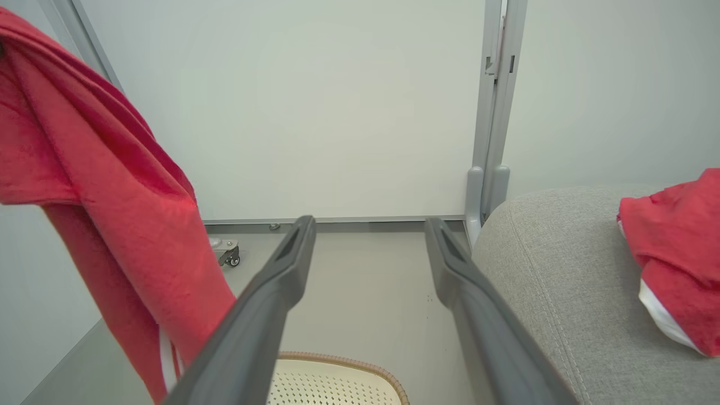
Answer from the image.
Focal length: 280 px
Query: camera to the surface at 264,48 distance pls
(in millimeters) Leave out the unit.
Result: 657
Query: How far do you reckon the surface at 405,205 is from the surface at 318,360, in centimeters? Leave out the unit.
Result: 52.1
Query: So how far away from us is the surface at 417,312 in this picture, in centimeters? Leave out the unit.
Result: 68.9
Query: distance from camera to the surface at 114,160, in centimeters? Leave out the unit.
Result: 16.1
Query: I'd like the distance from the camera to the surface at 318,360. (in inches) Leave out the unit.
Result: 18.2
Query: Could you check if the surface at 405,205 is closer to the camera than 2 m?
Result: yes
